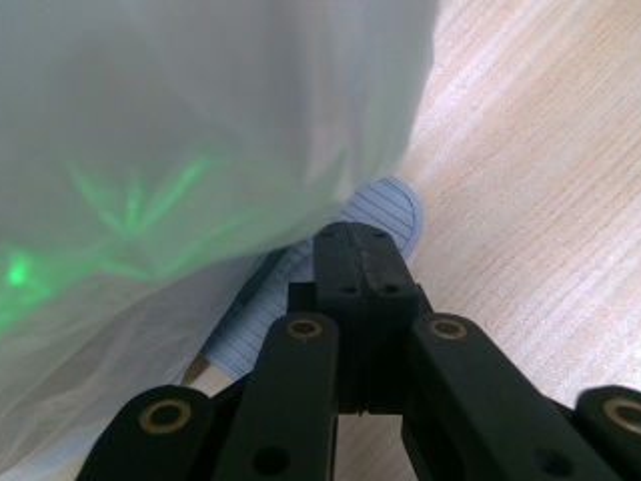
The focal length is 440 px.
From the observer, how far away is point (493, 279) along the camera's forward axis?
0.12m

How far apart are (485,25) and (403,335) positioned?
117 mm

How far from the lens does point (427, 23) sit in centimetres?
14.3

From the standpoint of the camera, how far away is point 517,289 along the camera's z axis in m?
0.11

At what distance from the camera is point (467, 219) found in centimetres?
12.2

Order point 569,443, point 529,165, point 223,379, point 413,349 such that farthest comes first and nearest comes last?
point 529,165 > point 223,379 > point 413,349 > point 569,443

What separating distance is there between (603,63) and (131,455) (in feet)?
0.51

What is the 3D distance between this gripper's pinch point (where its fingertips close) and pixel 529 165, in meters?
0.06

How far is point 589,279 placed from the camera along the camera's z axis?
111mm

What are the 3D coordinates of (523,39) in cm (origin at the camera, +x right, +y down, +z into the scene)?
(6.5, -6.4, 13.9)

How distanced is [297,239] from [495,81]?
0.08m

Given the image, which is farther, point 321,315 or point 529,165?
point 529,165

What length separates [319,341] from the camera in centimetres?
6.6

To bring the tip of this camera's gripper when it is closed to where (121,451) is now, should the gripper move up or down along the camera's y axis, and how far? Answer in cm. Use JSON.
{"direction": "down", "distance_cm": 1.8}

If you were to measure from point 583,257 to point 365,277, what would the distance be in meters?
0.07

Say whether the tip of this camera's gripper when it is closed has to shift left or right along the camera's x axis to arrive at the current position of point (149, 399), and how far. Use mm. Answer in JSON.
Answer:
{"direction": "left", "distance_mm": 32}

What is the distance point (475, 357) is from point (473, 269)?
0.06 metres

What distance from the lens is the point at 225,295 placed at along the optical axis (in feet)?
0.40

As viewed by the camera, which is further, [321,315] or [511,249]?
[511,249]

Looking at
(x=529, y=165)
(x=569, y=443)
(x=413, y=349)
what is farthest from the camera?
(x=529, y=165)

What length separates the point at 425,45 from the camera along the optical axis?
0.14 metres

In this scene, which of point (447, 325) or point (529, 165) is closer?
point (447, 325)

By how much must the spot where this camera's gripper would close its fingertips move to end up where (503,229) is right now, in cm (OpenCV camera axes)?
(4.1, -0.9, 0.7)

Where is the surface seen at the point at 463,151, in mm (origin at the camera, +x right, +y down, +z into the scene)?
(42, -26, 129)

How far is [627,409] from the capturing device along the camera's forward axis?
55mm

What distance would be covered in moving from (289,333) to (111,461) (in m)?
0.03

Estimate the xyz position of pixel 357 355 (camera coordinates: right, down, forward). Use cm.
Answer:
(0.6, 2.0, 7.7)
